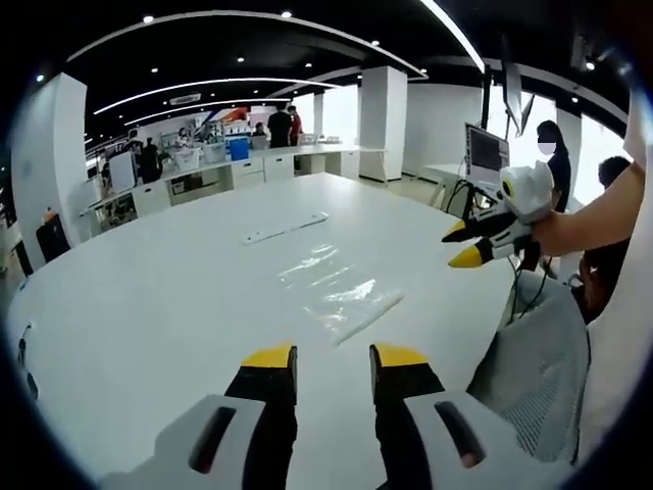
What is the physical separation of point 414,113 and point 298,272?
5153mm

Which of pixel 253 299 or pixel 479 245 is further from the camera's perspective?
pixel 253 299

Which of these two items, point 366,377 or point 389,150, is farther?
point 389,150

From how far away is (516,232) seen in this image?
0.694 ft

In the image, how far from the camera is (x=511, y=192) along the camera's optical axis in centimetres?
20.1

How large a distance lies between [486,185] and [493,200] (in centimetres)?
11.9

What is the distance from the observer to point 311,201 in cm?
83.7

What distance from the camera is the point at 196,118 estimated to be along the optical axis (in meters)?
4.950

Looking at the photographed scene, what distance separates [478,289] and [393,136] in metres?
4.292

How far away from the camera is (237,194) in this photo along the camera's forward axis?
94.2cm

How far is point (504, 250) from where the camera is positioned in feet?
0.727

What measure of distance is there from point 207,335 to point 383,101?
14.924 feet

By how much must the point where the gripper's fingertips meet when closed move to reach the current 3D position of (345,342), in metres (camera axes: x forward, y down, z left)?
(0.180, 0.096, -0.022)

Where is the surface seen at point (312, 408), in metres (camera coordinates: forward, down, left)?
(0.210, 0.201, 0.024)

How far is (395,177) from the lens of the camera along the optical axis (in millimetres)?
4413

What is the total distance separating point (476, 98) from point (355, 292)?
483.6cm

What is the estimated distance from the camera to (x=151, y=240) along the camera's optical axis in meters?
0.546

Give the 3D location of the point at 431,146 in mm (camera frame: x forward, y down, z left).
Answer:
(4084, -2209, -2201)

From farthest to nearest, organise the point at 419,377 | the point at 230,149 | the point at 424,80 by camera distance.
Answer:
the point at 424,80 → the point at 230,149 → the point at 419,377

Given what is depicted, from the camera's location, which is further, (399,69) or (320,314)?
(399,69)

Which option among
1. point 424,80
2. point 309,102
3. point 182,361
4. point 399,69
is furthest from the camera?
point 309,102

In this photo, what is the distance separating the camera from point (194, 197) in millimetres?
3492

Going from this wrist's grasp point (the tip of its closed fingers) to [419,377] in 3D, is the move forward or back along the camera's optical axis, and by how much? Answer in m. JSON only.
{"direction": "back", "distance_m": 0.054}

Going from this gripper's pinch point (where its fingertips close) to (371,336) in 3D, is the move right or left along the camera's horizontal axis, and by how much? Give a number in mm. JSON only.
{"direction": "right", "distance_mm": 65}

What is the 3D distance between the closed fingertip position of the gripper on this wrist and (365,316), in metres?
0.243

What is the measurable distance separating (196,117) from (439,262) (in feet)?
24.857

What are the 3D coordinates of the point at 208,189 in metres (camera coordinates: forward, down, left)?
(3.916, -1.190, 2.612)
